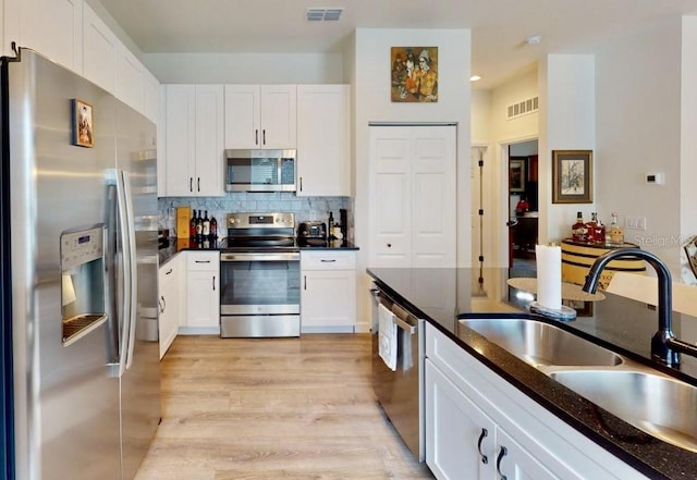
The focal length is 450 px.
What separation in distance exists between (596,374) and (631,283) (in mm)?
1396

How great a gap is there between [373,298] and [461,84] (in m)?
2.70

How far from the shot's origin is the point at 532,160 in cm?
1019

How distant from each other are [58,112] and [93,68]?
1720 millimetres

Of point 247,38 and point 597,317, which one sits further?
point 247,38

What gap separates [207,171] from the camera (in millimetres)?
4672

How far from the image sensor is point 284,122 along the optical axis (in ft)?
15.2

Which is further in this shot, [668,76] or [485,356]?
[668,76]

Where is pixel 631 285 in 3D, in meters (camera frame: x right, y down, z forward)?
(1.49, 0.24, 2.39)

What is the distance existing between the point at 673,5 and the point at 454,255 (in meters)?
2.87

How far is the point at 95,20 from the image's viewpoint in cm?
287

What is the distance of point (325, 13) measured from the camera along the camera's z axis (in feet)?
13.0

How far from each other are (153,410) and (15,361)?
49.0 inches

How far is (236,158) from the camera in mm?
4609

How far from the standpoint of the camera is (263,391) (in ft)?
10.3

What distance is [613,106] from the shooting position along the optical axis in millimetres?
4910

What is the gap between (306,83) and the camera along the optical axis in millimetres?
5066

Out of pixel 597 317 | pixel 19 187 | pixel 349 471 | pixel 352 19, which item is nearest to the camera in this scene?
pixel 19 187

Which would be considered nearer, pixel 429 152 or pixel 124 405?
pixel 124 405

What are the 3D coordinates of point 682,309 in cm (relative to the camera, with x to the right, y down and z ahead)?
(151, 32, 206)

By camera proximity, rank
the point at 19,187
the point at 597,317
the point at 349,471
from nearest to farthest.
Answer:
1. the point at 19,187
2. the point at 597,317
3. the point at 349,471

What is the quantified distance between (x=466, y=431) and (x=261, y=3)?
3579 millimetres

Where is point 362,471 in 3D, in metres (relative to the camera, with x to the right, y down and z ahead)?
(0.07, 1.12, 2.20)
